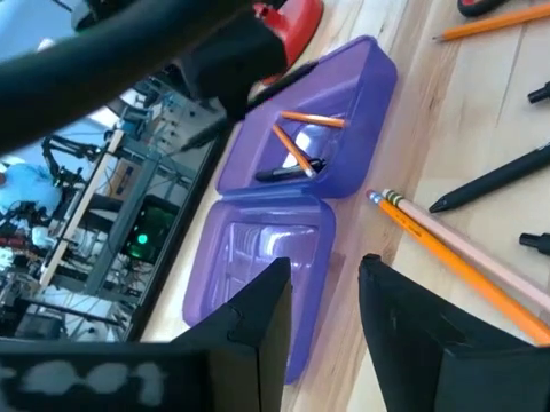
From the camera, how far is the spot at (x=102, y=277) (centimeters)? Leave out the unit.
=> 285.0
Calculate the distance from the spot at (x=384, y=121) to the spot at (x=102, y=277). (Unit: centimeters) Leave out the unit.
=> 296.7
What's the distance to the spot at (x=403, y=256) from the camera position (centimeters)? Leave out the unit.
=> 22.7
